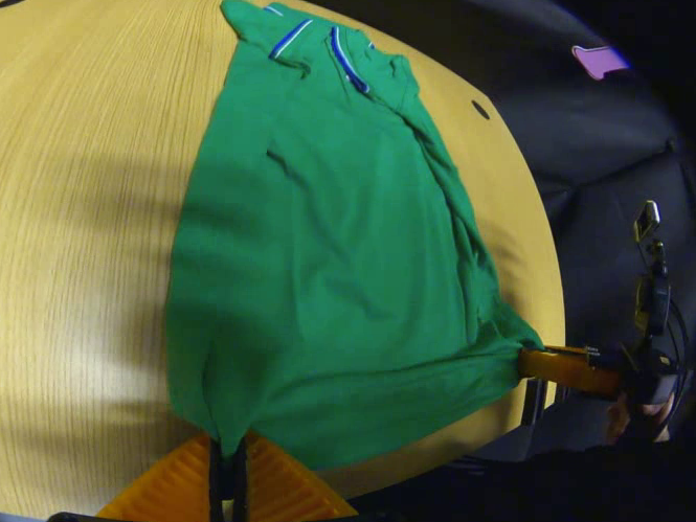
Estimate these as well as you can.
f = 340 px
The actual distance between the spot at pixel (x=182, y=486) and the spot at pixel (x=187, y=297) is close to 0.11 m.
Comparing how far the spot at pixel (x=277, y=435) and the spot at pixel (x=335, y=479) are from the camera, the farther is the spot at pixel (x=335, y=479).
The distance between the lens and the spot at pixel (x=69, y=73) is 0.14 m.
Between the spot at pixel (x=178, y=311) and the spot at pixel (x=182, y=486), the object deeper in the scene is the spot at pixel (x=178, y=311).
